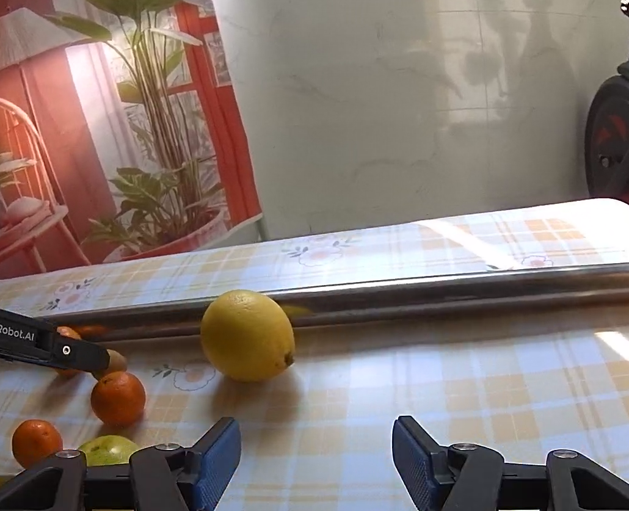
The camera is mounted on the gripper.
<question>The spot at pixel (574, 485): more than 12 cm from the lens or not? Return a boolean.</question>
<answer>false</answer>
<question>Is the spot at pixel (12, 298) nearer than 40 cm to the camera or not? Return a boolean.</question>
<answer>false</answer>
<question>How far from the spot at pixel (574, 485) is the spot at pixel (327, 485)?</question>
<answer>15.9 cm</answer>
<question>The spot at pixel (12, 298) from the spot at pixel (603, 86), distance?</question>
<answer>134.6 cm</answer>
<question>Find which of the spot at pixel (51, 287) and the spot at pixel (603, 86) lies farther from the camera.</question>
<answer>the spot at pixel (603, 86)</answer>
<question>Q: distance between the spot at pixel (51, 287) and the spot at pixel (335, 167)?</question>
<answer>103.8 cm</answer>
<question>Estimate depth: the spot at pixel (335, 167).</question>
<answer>140.2 cm</answer>
